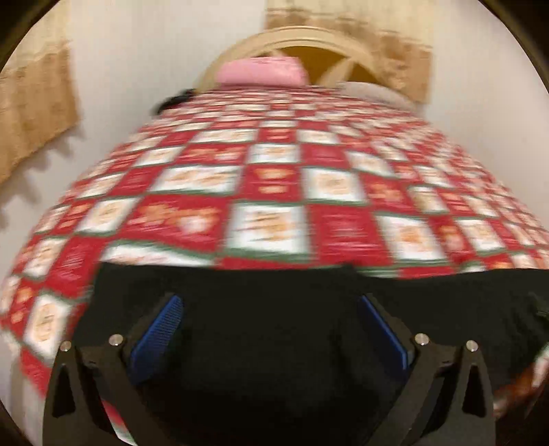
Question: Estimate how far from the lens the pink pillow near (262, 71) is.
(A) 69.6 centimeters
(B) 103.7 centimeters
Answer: (B) 103.7 centimeters

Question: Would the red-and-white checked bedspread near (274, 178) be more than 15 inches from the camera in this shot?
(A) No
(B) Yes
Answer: (A) No

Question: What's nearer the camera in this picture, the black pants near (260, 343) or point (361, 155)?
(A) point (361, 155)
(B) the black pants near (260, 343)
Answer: (B) the black pants near (260, 343)

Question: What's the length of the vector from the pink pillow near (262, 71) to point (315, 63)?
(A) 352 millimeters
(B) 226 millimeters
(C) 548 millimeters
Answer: (C) 548 millimeters

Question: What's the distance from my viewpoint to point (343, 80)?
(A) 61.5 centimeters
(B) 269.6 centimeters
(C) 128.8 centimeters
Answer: (C) 128.8 centimeters

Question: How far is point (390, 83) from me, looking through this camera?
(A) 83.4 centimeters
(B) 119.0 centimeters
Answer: (B) 119.0 centimeters

